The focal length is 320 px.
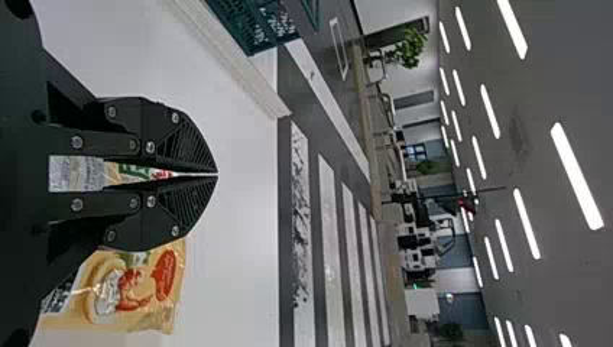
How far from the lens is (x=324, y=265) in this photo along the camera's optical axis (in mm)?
3070

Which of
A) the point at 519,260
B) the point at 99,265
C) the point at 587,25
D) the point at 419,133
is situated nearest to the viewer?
the point at 99,265

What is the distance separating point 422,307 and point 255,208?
8315mm

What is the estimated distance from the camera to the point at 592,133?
122.04 inches

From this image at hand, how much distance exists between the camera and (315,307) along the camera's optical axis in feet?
8.826

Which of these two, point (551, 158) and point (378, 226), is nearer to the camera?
point (551, 158)

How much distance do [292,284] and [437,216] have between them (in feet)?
33.800

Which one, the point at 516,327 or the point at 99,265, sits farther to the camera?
the point at 516,327

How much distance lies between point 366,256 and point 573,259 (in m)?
2.676

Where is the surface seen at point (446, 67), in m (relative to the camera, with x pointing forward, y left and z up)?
(10.356, -4.459, 3.481)

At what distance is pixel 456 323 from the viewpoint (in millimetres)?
11327

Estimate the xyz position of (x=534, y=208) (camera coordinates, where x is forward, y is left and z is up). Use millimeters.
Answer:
(5022, -3592, -594)

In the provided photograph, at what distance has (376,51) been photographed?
8415 millimetres

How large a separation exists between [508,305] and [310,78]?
8.219 metres

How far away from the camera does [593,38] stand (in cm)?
284.7

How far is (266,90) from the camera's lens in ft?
2.116

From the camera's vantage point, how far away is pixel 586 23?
9.604ft

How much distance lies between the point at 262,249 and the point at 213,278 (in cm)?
14.6

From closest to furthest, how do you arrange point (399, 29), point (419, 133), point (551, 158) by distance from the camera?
point (551, 158), point (399, 29), point (419, 133)

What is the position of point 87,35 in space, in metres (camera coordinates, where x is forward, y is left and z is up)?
(0.324, 0.233, 0.142)

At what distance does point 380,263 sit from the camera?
20.082 feet

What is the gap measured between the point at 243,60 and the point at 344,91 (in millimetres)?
5492
